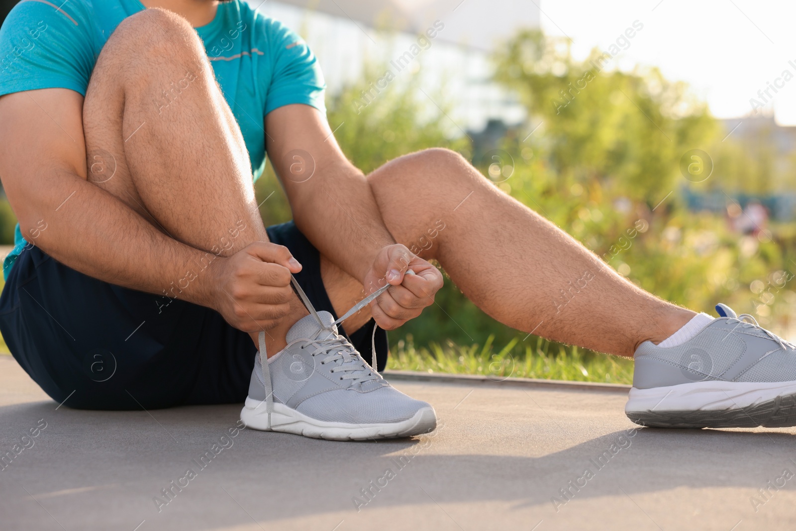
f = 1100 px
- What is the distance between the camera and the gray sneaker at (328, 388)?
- 1.58 meters
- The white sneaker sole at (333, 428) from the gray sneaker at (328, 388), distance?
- 0.06 meters
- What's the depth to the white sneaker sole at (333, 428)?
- 1.55 meters
